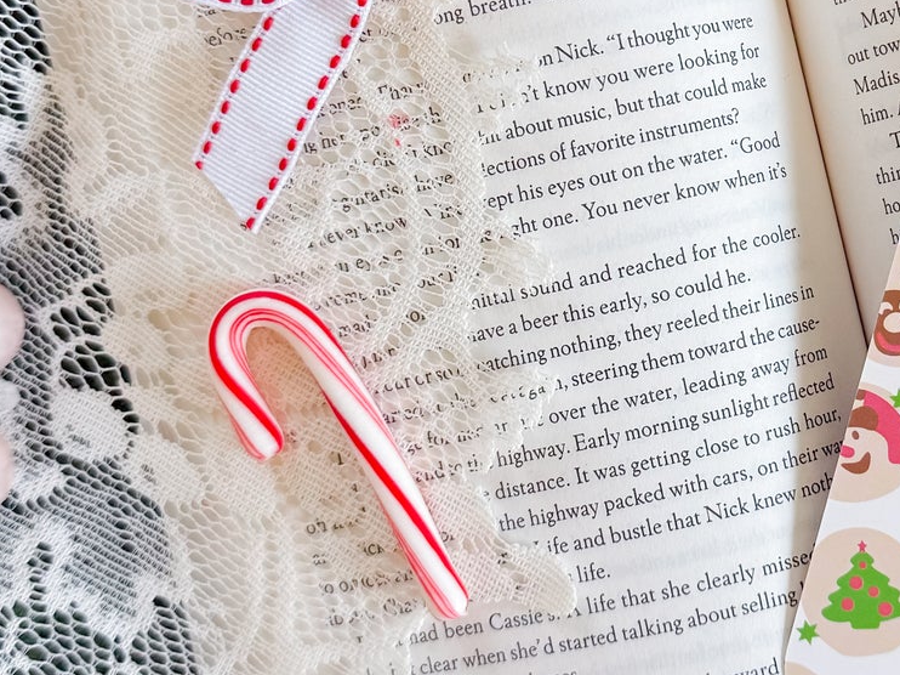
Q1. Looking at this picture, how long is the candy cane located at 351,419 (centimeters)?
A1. About 6.1 cm

